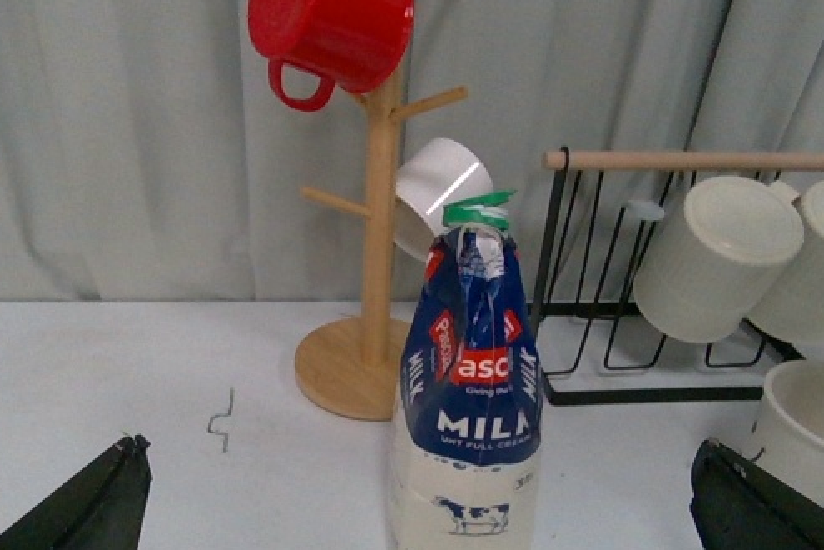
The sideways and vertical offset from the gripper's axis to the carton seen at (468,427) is 4.4 cm right and 12.2 cm down.
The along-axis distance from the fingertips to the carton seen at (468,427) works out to 14.6 cm.
